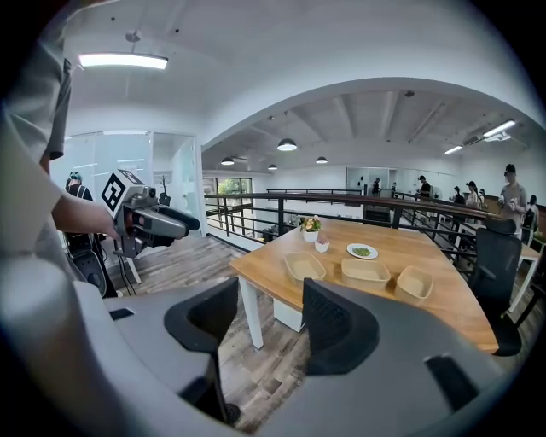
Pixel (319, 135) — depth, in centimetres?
477.4
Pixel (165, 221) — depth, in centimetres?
17.4
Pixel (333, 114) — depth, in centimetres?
340.4
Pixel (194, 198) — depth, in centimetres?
278.7
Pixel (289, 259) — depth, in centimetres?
50.8
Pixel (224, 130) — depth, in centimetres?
203.9
